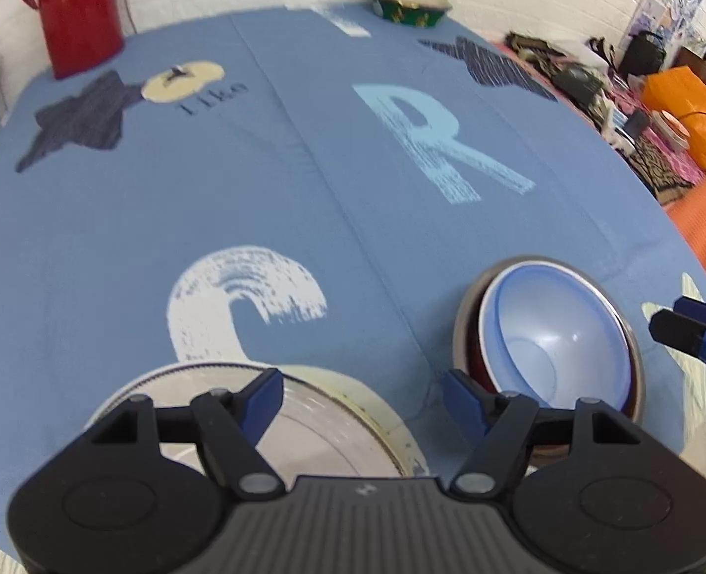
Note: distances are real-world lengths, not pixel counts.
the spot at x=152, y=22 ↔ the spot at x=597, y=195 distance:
30.3 in
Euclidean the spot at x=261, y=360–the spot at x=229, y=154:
7.6 in
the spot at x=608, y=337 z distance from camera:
7.7 in
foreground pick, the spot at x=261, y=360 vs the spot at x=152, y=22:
the spot at x=261, y=360
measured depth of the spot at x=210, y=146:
12.1 in
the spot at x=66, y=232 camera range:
9.5 in
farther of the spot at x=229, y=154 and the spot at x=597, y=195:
the spot at x=597, y=195
